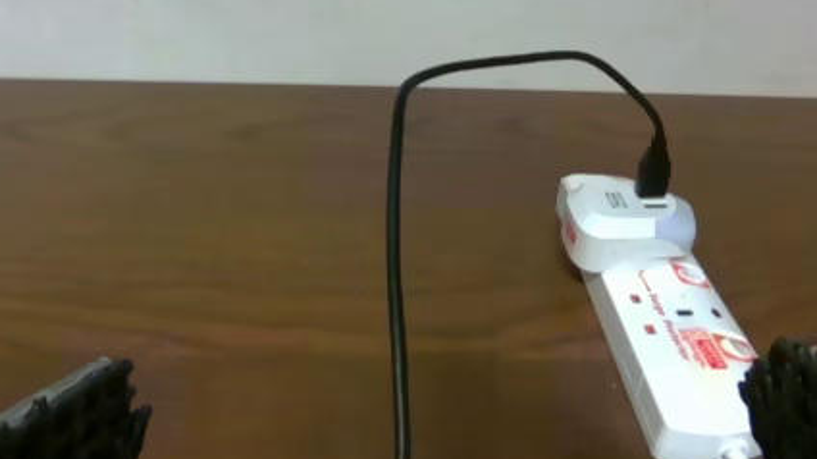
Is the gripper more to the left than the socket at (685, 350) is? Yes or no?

yes

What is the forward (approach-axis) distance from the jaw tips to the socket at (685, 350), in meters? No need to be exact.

0.17 m

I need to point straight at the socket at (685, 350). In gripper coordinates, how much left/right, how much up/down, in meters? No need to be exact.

0.12 m to the right and 0.12 m down

